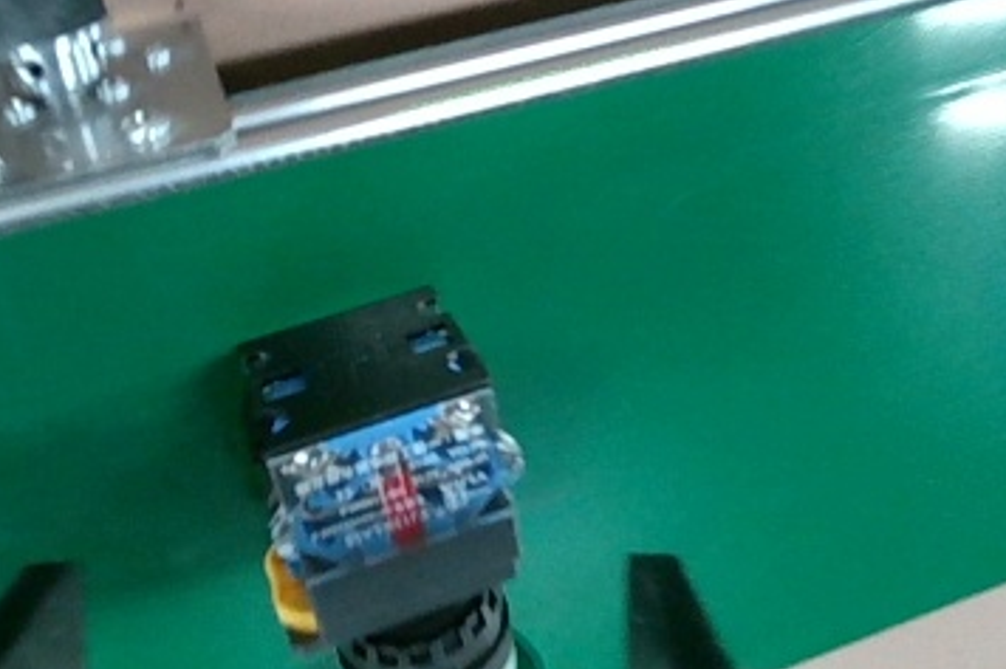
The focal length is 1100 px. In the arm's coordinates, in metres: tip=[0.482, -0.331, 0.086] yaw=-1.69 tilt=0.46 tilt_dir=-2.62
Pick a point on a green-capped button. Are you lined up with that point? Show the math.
Green-capped button: pixel (377, 489)
Spot straight below the gripper: (358, 598)
Offset right in the picture ~ 0.004 m
Offset up in the picture ~ 0.019 m
Picture right, in the arm's axes = (cos(yaw), sin(yaw)) = (cos(-1.69), sin(-1.69)) = (-0.119, -0.993)
Picture up, in the arm's axes = (-sin(yaw), cos(yaw)) = (0.993, -0.119)
Move = offset right * picture right + offset up * picture up = 0.004 * (-0.119, -0.993) + 0.019 * (0.993, -0.119) = (0.018, -0.006) m
Target = tip + move = (0.482, -0.331) + (0.018, -0.006) = (0.500, -0.337) m
Distance to move = sqrt(0.018**2 + (-0.006)**2) = 0.019 m
Lined up (within 0.02 m)? 0.019 < 0.02, so yes
